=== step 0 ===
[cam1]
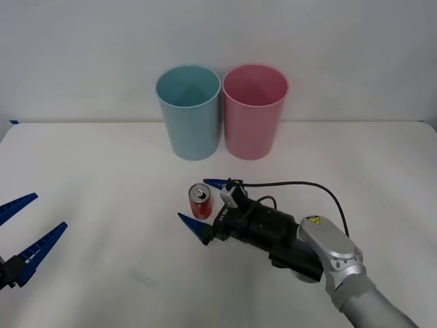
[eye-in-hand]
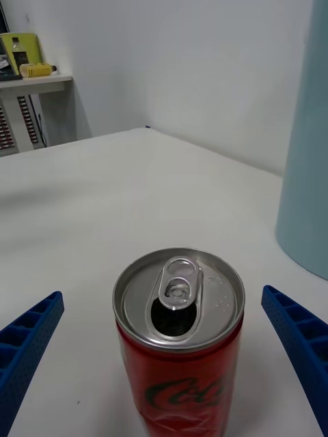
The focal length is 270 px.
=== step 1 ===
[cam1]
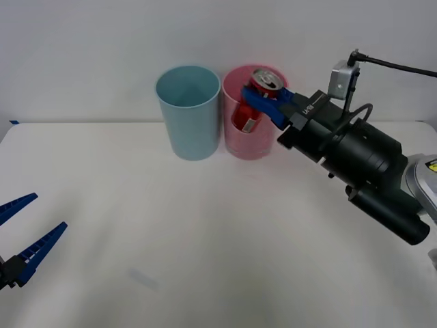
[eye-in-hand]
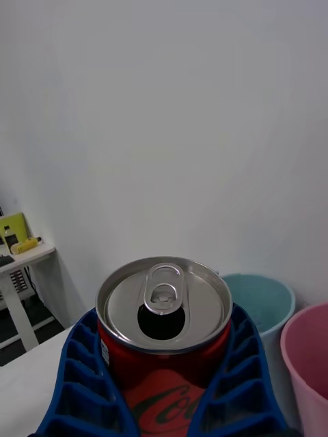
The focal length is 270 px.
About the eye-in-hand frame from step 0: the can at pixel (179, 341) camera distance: 9.1 cm
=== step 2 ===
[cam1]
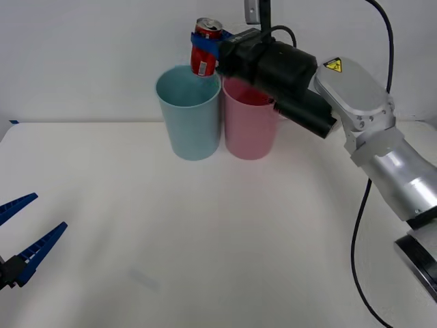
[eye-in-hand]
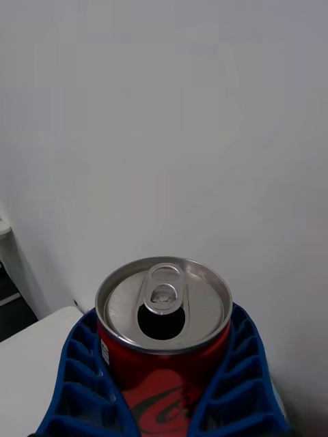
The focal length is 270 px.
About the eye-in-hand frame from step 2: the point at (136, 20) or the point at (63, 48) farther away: the point at (63, 48)
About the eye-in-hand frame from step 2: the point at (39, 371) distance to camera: 58.6 cm
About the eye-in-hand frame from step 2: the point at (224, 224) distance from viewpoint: 24.1 cm
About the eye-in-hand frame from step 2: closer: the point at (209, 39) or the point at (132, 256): the point at (209, 39)
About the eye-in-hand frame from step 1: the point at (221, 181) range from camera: 43.3 cm
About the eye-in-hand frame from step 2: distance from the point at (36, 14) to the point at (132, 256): 36.9 cm
